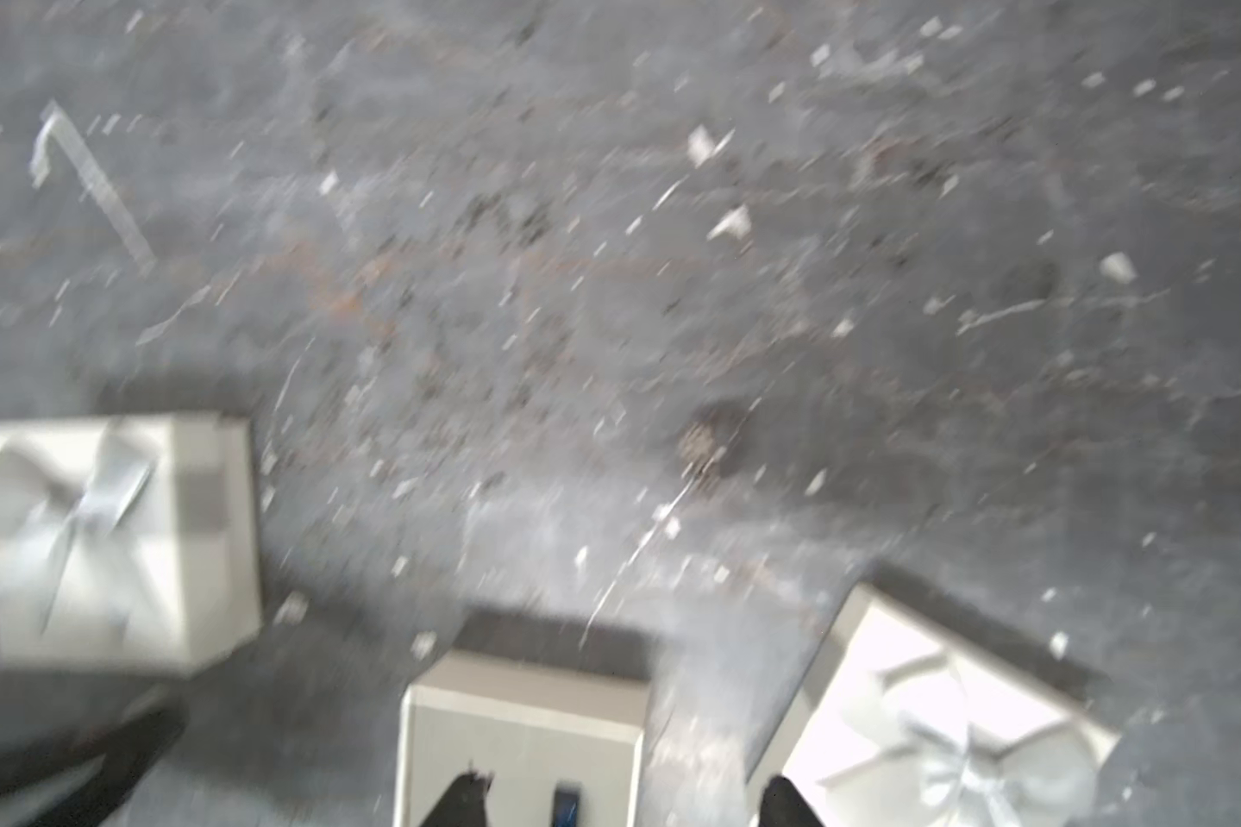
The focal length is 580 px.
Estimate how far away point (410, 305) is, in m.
0.197
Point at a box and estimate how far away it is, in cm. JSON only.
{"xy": [116, 506], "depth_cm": 17.8}
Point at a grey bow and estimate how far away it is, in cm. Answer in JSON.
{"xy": [1018, 790], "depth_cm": 16.0}
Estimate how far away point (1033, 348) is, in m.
0.172
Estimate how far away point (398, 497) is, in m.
0.202
